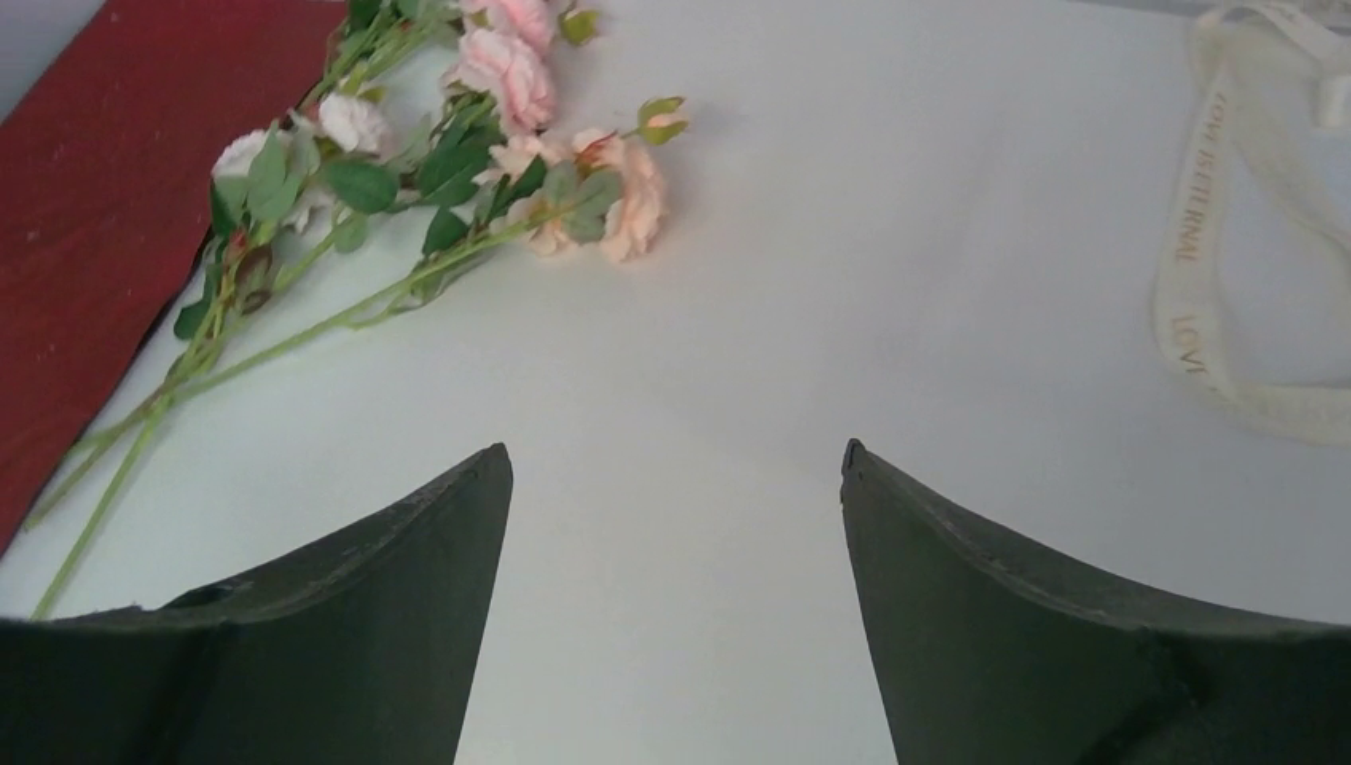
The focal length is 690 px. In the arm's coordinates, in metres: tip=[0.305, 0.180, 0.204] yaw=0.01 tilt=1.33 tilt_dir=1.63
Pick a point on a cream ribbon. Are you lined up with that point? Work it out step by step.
Cream ribbon: at (1302, 413)
Where the gripper would land if lowered vertically: (760, 591)
Error right in the image: about 0.256 m
Error up in the image: about 0.072 m
Image right, in the arm's axes = (cos(yaw), sin(yaw)) = (cos(0.01), sin(0.01)) = (1.000, 0.010)
Image up, in the arm's axes = (-sin(yaw), cos(yaw)) = (-0.010, 1.000)
Move = error right * image right + error up * image up = 0.256 * (1.000, 0.010) + 0.072 * (-0.010, 1.000) = (0.255, 0.075) m
New position = tip + move = (0.305, 0.180) + (0.255, 0.075) = (0.560, 0.255) m
Length of the move = sqrt(0.255^2 + 0.075^2) = 0.266 m
Lined up (within 0.02 m)? 0.266 >= 0.02, so no
